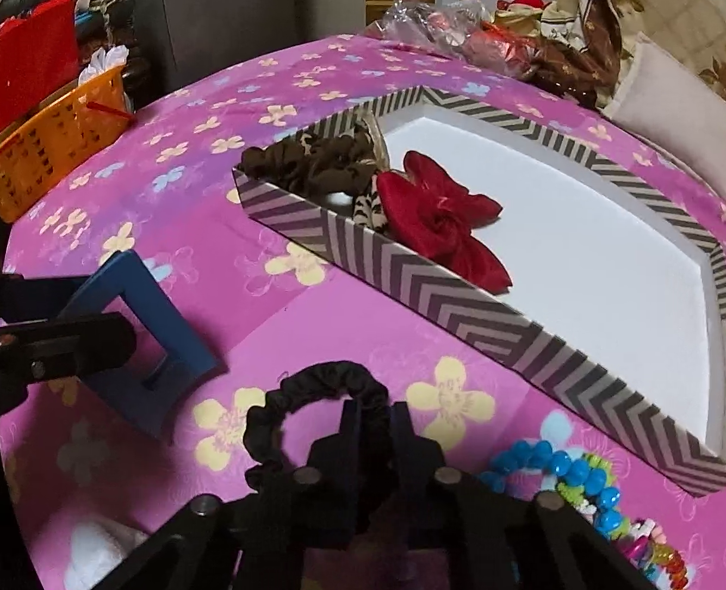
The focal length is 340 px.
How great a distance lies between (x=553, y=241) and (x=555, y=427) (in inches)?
4.93

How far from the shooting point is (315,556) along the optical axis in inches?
3.60

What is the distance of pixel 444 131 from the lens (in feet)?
0.951

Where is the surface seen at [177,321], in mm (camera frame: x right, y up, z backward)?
(-72, -9, -115)

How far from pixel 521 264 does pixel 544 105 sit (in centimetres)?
42.8

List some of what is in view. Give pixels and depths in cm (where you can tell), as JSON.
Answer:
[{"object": "orange basket", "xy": [53, 138]}, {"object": "red bow", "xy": [445, 215], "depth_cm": 16.3}, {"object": "black scrunchie", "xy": [309, 389], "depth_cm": 12.7}, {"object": "striped box", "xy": [439, 302], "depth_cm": 13.8}, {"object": "white cloth", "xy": [97, 552]}]

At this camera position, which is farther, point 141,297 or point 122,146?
point 122,146

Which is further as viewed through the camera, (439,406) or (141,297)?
(439,406)

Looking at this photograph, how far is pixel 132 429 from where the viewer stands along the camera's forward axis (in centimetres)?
12.0

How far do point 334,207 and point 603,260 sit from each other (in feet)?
0.601

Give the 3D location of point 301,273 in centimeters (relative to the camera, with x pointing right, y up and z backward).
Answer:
(-3.3, 1.2, -17.6)

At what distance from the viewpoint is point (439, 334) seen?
15.1 centimetres

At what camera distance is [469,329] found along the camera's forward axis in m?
0.136

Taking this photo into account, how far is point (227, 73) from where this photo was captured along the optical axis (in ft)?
1.743

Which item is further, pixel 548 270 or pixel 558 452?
pixel 548 270

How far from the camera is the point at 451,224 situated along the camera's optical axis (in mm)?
161

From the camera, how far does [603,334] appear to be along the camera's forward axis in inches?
5.77
